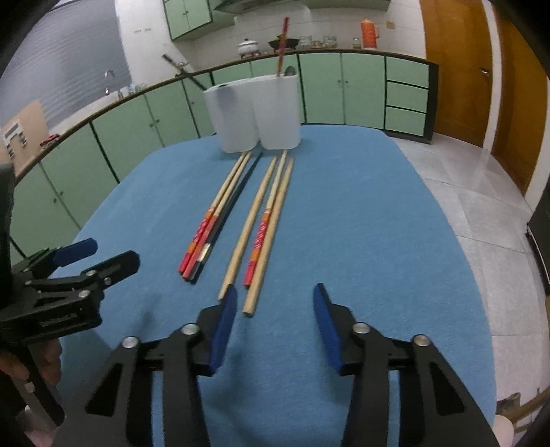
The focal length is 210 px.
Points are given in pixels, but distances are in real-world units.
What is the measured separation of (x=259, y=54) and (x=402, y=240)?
91.92 inches

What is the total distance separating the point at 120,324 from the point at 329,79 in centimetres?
194.1

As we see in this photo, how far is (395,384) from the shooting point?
0.088 metres

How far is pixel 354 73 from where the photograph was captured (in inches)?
49.04

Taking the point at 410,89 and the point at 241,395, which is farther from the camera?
the point at 410,89

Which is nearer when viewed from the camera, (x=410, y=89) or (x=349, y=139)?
(x=349, y=139)

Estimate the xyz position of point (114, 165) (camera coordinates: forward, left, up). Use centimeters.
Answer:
(108.7, 109.9, 47.7)

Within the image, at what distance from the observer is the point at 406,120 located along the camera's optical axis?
1342 millimetres

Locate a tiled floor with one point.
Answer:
(481, 192)

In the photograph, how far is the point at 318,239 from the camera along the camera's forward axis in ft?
0.591

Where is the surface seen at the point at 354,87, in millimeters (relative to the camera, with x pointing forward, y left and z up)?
(1340, -653, 1215)

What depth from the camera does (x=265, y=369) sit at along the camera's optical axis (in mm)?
112

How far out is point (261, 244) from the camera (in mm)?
183

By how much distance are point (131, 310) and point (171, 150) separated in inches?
16.36

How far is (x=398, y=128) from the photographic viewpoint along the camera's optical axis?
1.434 meters

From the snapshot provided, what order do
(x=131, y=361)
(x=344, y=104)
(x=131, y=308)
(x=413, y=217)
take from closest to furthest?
(x=131, y=361), (x=131, y=308), (x=413, y=217), (x=344, y=104)

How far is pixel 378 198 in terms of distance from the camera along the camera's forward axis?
207 mm

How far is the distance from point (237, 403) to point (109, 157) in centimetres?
156.7
